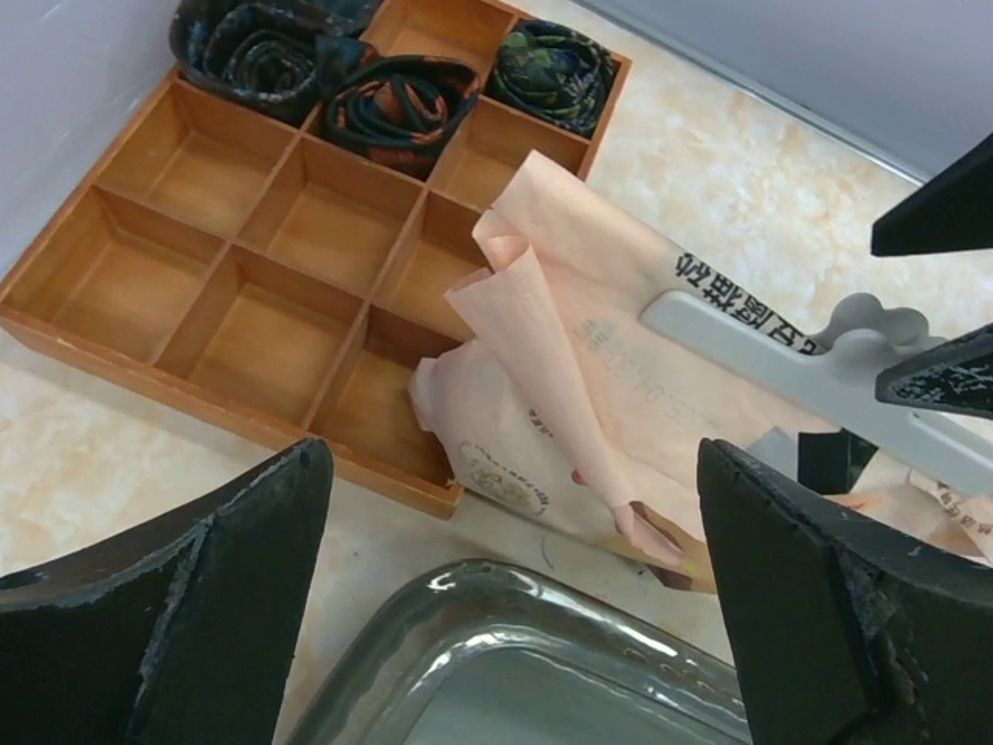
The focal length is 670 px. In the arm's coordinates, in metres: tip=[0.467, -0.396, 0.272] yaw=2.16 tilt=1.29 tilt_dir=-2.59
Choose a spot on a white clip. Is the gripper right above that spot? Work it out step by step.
White clip: pixel (872, 337)
Going straight down, the gripper lands at: (466, 568)
Offset right in the picture: about 0.119 m
Offset up in the picture: about 0.054 m
Picture right, in the arm's axes = (cos(yaw), sin(yaw)) = (cos(2.16), sin(2.16)) = (-0.556, 0.831)
Picture up, in the arm's axes = (-sin(yaw), cos(yaw)) = (-0.831, -0.556)
Move = offset right * picture right + offset up * picture up = 0.119 * (-0.556, 0.831) + 0.054 * (-0.831, -0.556) = (-0.111, 0.069) m
Goal = tip + move = (0.467, -0.396) + (-0.111, 0.069) = (0.356, -0.327) m
Distance to move = sqrt((-0.111)^2 + 0.069^2) = 0.131 m
Lined up (within 0.02 m)? 0.131 >= 0.02, so no
